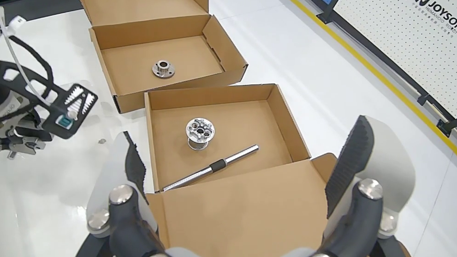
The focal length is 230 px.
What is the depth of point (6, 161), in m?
0.36
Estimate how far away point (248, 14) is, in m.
1.47
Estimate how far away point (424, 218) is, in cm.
111.5
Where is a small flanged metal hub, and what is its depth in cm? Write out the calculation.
Location: (198, 130)
Edge pixels: (187, 136), (214, 131)
Apparent span = sqrt((214 - 187)^2 + (136 - 131)^2) = 27 px
Real span: about 5.4 cm
Distance = focal length * real span / apparent span = 230 * 5.4 / 27 = 46.0 cm
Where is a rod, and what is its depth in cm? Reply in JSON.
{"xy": [217, 165], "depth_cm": 45.6}
